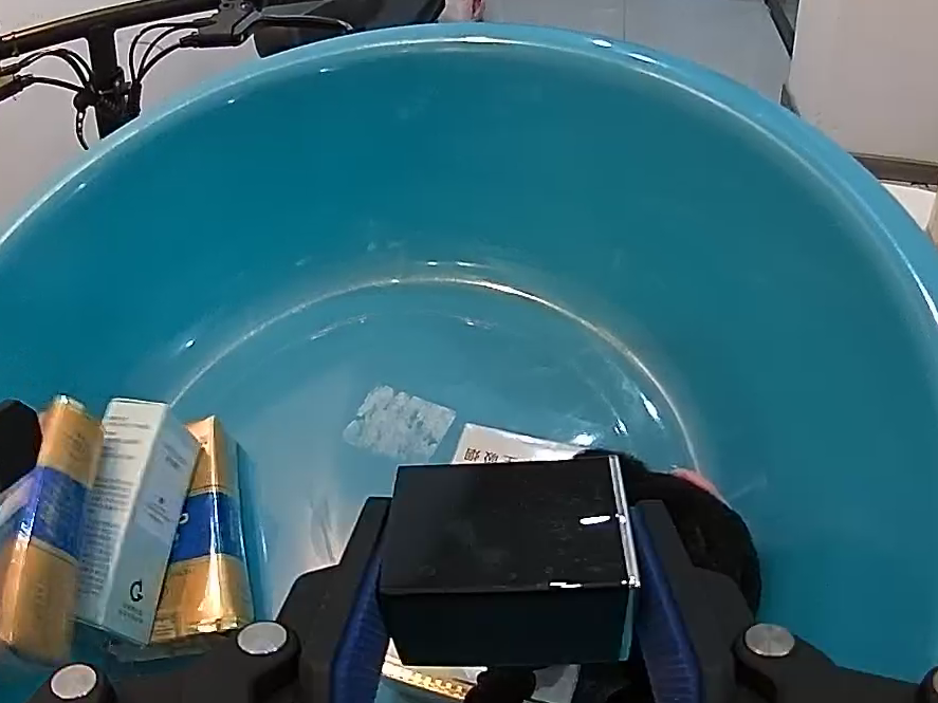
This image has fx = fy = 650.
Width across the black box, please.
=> 4.0 cm.
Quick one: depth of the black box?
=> 9.7 cm.
